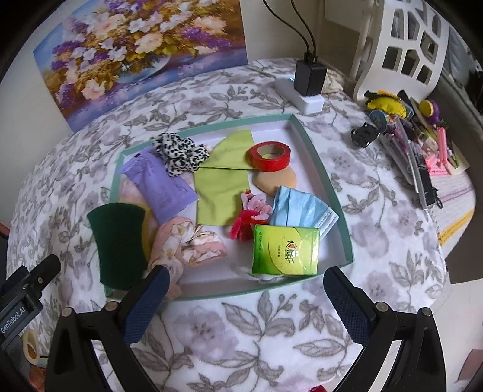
Toward the lime cloth @ (222, 178): must the green sponge @ (116, 223) shift left or right in the frame?
right
Does sliding the green sponge @ (116, 223) across to the lime cloth @ (222, 178) bring it closer to the camera or take it farther from the camera?
farther
Against the lime cloth @ (222, 178), is the blue mask @ (295, 208) positioned right or left in this shot?
right
Moving the green tissue pack @ (282, 251) horizontally to reach the spotted scrunchie @ (181, 155): right or left?
left
